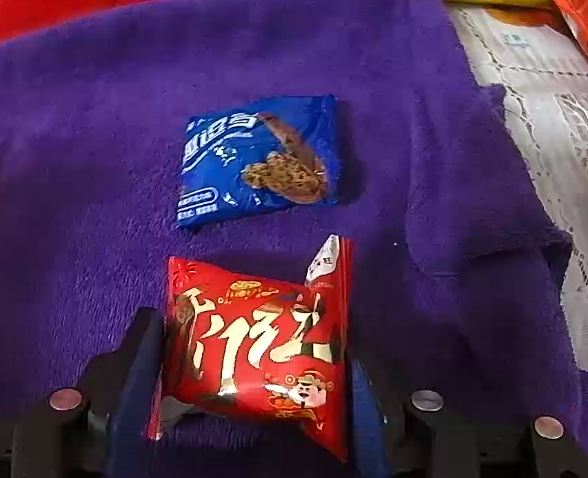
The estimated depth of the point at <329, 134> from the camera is 15.3 cm.
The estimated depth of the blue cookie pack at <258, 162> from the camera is 14.2 cm.
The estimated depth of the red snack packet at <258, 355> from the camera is 9.2 cm.
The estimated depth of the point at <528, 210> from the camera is 9.6 cm.
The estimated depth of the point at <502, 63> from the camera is 18.6 cm.
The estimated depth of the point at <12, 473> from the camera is 5.1 cm.
